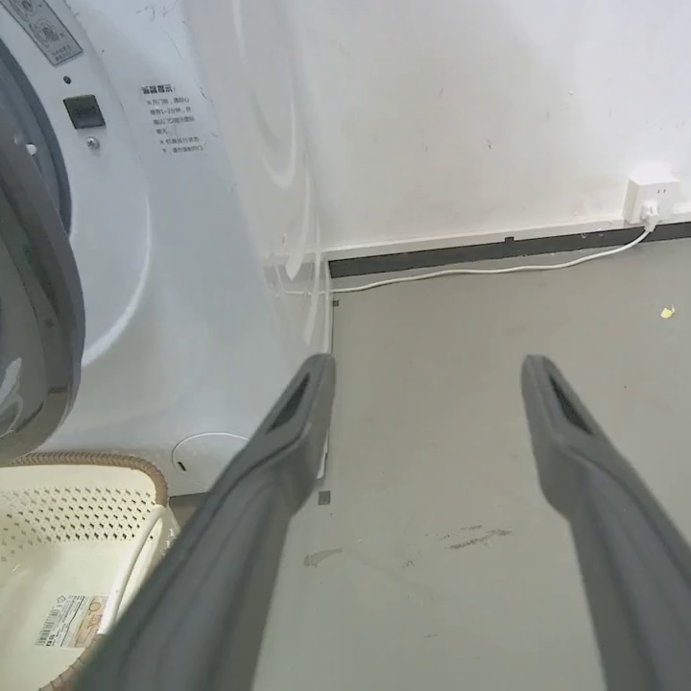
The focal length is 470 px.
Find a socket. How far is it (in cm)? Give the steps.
Position in the image: (654, 185)
Edges: (626, 194), (679, 194)
Size in the image = 679 − 626 = 53 px
True size ≈ 11.3 cm
Distance from the camera = focal length × true size ÷ size in the image = 470 × 11.3 ÷ 53 = 100.2 cm
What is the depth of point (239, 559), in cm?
6.5
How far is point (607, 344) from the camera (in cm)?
82.1
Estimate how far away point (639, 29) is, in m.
0.799
